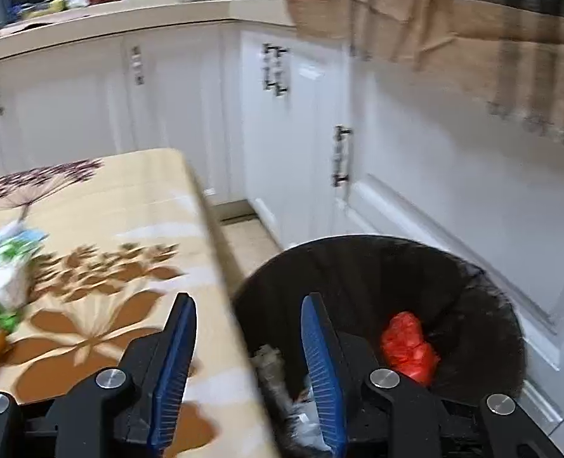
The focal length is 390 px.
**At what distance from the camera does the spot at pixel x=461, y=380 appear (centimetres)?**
Around 35.7 centimetres.

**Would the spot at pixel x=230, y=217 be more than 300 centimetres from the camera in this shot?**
nope

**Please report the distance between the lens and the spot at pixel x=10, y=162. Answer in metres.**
I'd estimate 0.979 metres.

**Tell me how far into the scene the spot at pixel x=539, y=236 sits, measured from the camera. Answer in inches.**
Estimated at 14.3 inches.

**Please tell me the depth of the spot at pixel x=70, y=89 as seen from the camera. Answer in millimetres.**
Roughly 959 millimetres.

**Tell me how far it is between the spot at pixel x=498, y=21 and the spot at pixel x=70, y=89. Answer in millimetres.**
I get 1076 millimetres.

